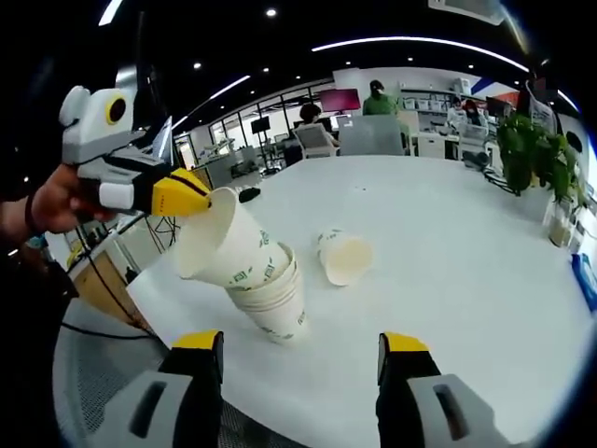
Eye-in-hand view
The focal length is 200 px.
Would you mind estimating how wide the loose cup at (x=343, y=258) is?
Approximately 73 mm.
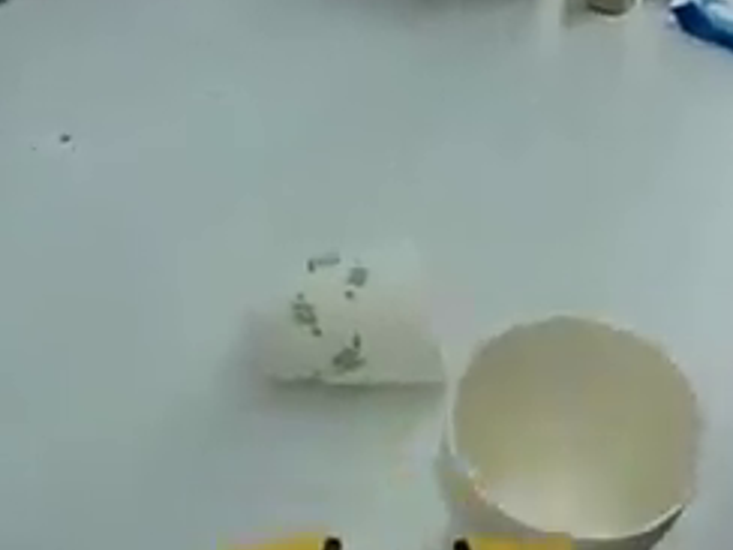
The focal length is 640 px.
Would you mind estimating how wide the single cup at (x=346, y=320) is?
Approximately 72 mm.
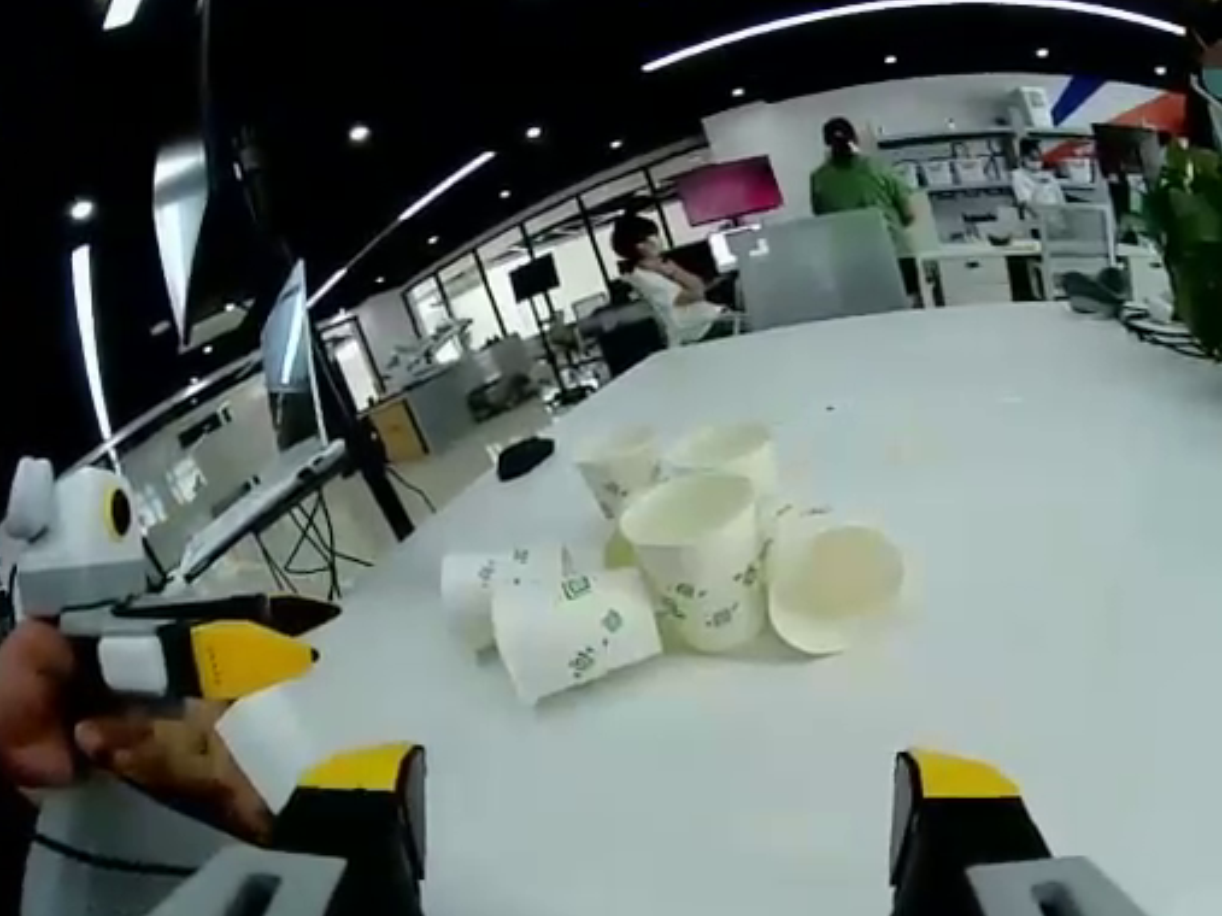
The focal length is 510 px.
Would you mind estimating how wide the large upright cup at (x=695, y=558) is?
Approximately 65 mm.
